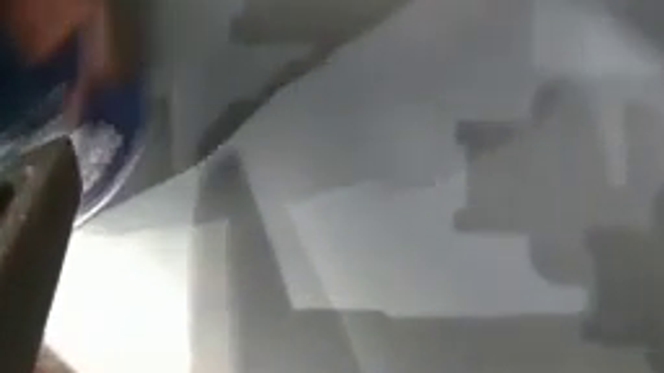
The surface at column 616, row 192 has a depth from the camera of 19.7 cm.
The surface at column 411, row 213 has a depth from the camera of 19.5 cm.
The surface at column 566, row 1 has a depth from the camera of 21.0 cm.
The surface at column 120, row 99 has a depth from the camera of 18.5 cm.
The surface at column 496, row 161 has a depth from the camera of 19.9 cm.
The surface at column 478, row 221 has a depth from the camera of 19.5 cm.
